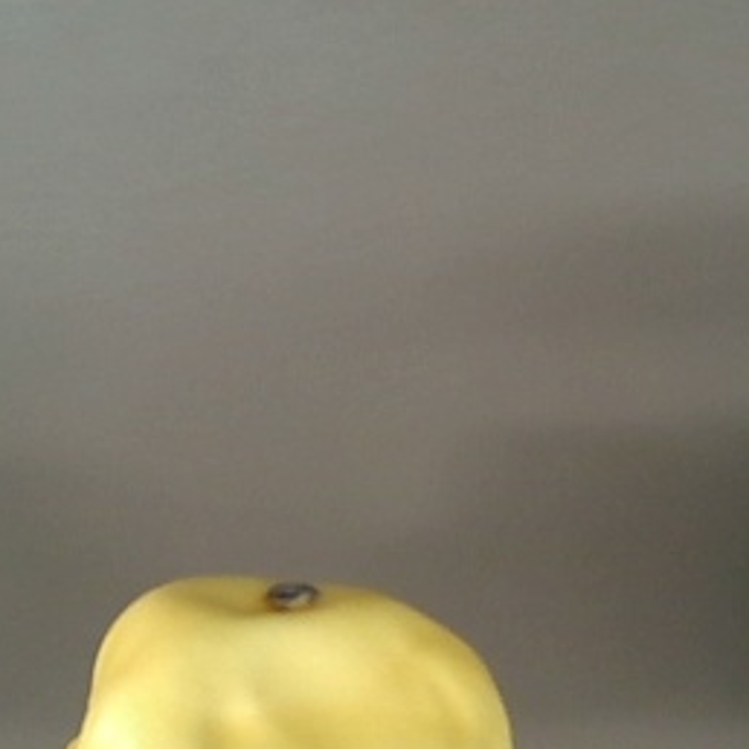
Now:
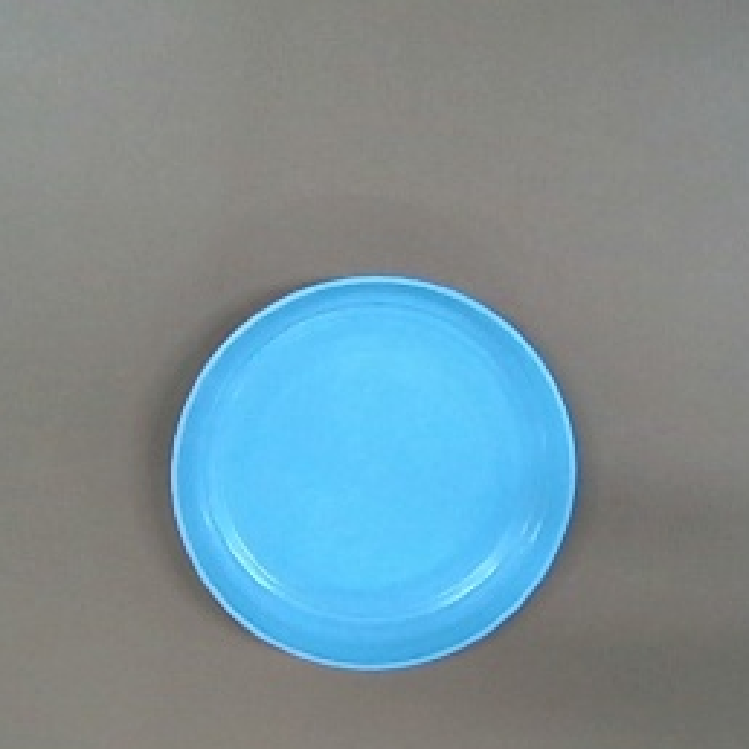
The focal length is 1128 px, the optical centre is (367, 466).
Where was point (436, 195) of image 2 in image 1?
out of view
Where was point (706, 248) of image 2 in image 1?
out of view
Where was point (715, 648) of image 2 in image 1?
out of view
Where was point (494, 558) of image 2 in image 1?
out of view
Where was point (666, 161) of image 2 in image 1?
out of view
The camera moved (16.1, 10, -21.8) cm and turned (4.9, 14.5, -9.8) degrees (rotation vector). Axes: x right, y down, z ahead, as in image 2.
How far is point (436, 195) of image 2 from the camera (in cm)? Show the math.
Match in image 1: out of view, so can't triangulate
Depth by eye ~ 54.3 cm
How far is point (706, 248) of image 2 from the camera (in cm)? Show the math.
Match in image 1: out of view, so can't triangulate
Depth by eye ~ 55.6 cm
